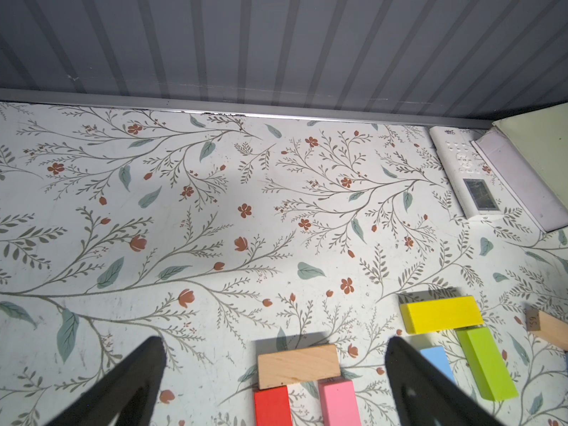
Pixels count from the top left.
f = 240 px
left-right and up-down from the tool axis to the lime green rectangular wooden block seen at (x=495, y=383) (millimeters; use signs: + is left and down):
[-223, 164]
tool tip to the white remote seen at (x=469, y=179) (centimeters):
40
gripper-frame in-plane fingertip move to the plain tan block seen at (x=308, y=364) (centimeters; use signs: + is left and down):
[-3, 13]
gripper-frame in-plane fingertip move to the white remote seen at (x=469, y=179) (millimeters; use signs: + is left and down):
[-289, 32]
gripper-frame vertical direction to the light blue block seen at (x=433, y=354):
down
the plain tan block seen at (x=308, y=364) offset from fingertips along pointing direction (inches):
3
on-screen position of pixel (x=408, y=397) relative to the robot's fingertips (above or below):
below
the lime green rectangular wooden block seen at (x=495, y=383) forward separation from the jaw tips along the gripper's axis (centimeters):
8
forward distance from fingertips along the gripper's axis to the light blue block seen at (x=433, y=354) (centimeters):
9
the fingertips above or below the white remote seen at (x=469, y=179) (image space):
below
